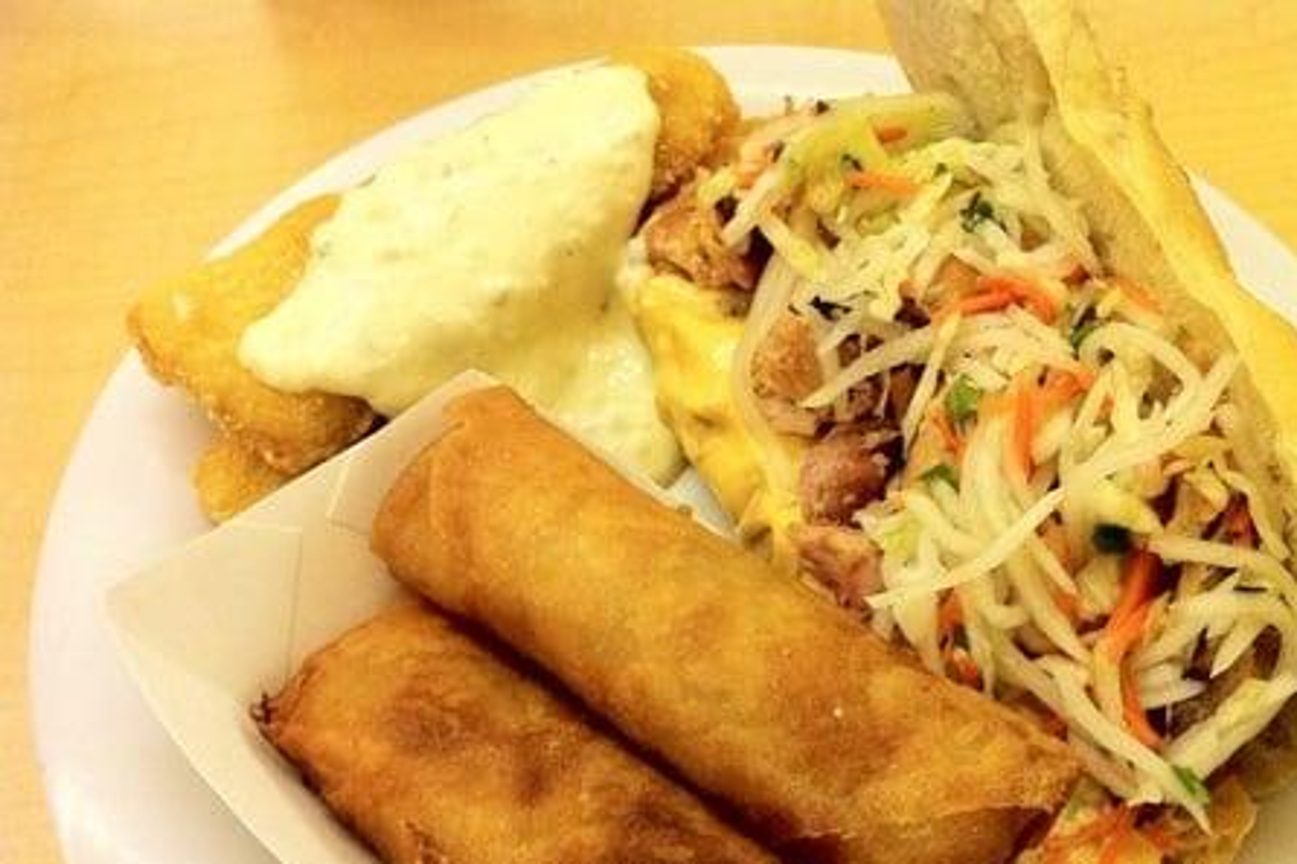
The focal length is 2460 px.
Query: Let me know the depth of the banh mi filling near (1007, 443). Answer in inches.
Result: 16.9 inches
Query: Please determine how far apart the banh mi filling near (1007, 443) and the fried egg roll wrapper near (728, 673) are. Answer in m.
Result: 0.064 meters
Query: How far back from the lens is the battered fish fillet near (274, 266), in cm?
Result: 48.9 centimeters
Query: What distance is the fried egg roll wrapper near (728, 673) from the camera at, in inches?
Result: 16.2 inches
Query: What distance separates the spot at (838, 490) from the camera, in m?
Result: 0.454 meters
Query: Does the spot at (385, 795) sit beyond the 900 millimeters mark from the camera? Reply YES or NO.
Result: NO
